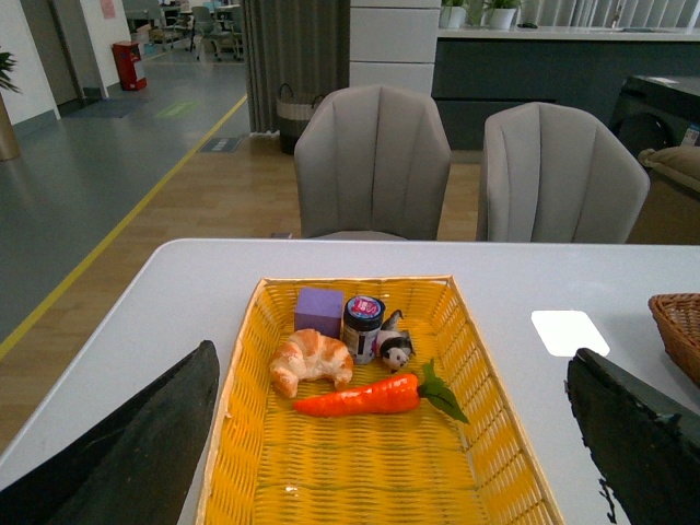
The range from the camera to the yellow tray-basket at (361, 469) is 0.429 metres.
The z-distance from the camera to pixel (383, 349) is 0.537 metres.
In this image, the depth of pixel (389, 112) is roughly 1.199 metres.
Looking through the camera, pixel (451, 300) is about 0.588 metres away.
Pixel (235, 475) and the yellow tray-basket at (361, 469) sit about 0.122 metres from each other.
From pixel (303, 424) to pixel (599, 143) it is 1.089 metres.
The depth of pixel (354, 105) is 1.208 metres.
